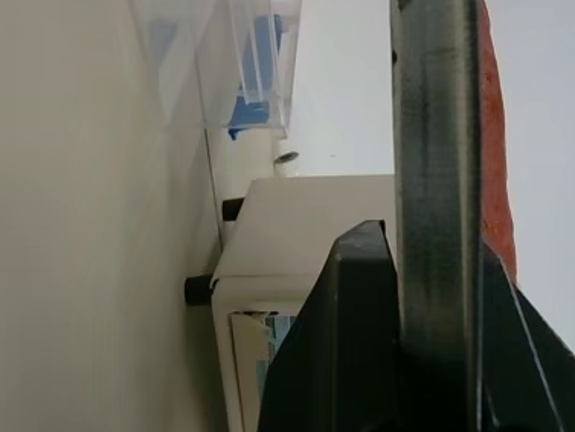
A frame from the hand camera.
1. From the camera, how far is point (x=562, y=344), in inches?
2.6
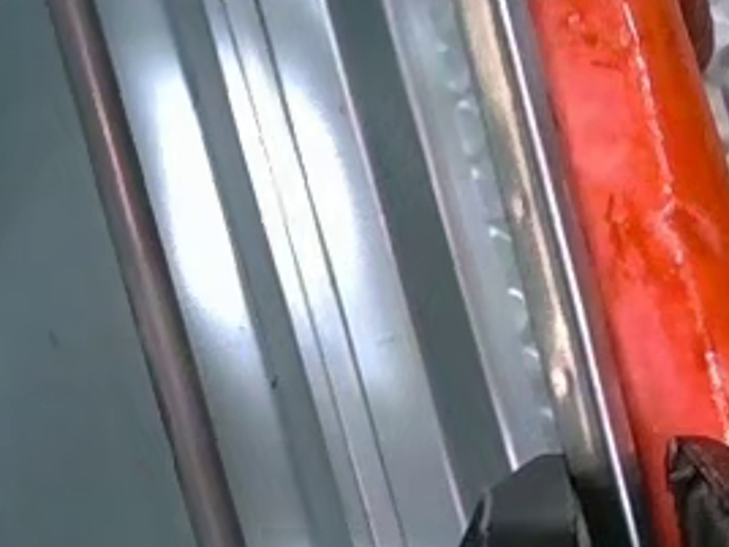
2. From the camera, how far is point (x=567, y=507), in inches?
3.1
